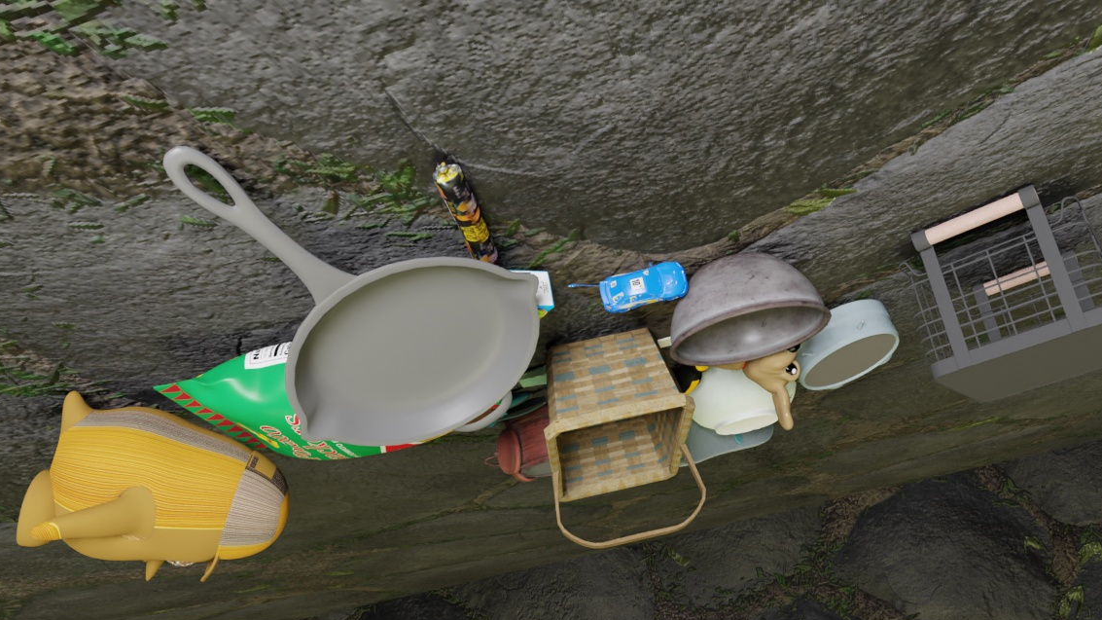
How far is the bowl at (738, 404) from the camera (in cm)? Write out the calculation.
Edge pixels: (689, 395), (771, 395)
True size across the view ≈ 10.3 cm
Size in pixels = 771 - 689 = 82 px
Focal length ≈ 890 px
Distance from the camera = focal length * true size / size in pixels = 890 * 10.3 / 82 = 111.8 cm
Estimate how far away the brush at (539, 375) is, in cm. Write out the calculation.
Edge pixels: (518, 383), (669, 336)
True size across the view ≈ 17.2 cm
Size in pixels = sqrt((669 - 518)^2 + (383 - 336)^2) = 158 px
Distance from the camera = focal length * true size / size in pixels = 890 * 17.2 / 158 = 96.9 cm
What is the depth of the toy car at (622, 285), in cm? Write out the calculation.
Edge pixels: (570, 287), (677, 262)
True size across the view ≈ 9.2 cm
Size in pixels = sqrt((677 - 570)^2 + (287 - 262)^2) = 110 px
Distance from the camera = focal length * true size / size in pixels = 890 * 9.2 / 110 = 74.4 cm
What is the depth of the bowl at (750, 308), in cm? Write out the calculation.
Edge pixels: (669, 353), (830, 312)
True size across the view ≈ 14.9 cm
Size in pixels = sqrt((830 - 669)^2 + (353 - 312)^2) = 166 px
Distance from the camera = focal length * true size / size in pixels = 890 * 14.9 / 166 = 79.9 cm
